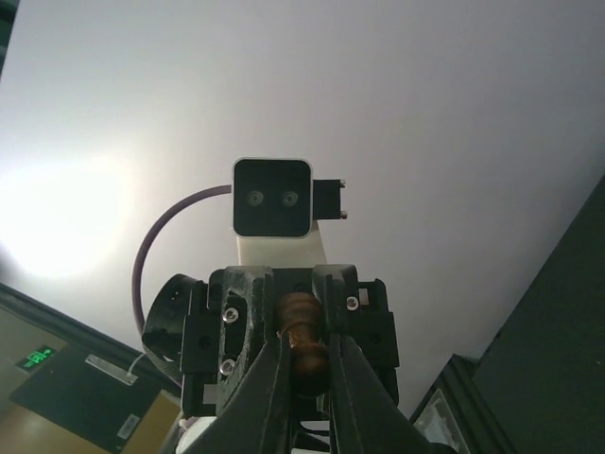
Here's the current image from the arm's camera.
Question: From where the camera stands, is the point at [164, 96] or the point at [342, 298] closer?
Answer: the point at [342, 298]

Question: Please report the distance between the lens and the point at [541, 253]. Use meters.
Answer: 0.616 metres

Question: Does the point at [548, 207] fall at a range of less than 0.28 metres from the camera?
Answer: no

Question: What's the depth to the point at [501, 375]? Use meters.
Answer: 0.526 metres

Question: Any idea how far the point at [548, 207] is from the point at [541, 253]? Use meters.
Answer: 0.078 metres

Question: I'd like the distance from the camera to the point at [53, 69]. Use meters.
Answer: 0.662 metres

